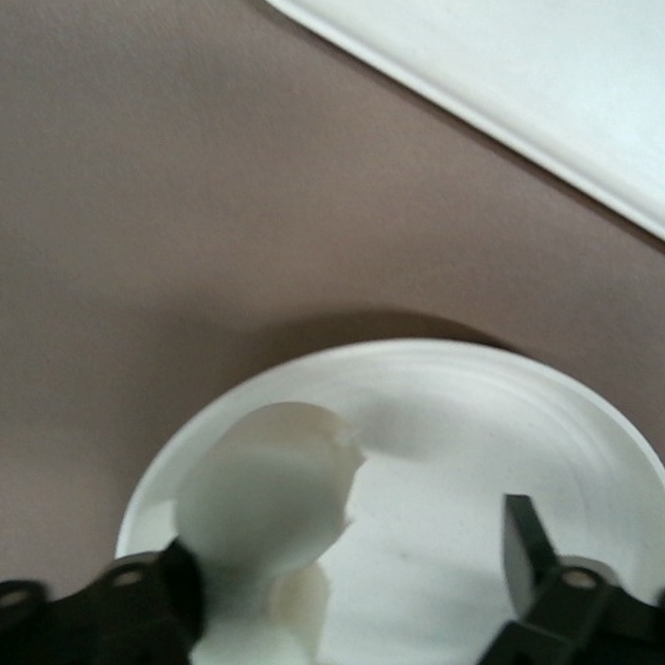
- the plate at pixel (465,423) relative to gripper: Right: 32 mm, up: 25 mm, forward: 34 mm
